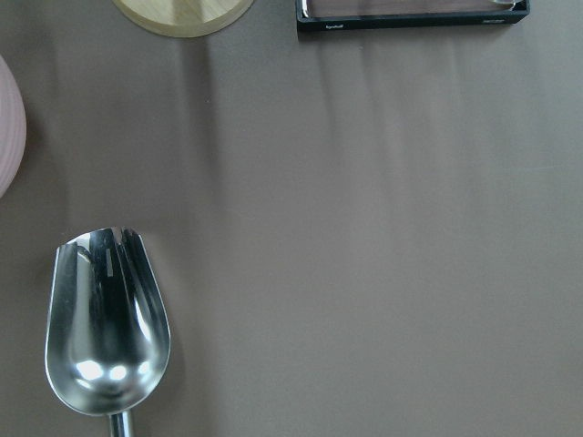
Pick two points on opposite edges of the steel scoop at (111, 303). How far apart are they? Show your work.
Real size ~ 14.7 cm
Endpoints: (101, 414), (119, 227)
Size in pixels = sqrt((119 - 101)**2 + (414 - 227)**2) = 188 px
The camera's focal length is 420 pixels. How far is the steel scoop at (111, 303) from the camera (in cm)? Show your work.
Depth = focal length * real size / size in pixels = 420 * 14.7 / 188 = 32.8 cm
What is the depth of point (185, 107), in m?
0.38
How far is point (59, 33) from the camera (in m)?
0.38
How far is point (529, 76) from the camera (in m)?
0.40
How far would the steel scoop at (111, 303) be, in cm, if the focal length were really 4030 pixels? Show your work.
Depth = focal length * real size / size in pixels = 4030 * 14.7 / 188 = 315.1 cm
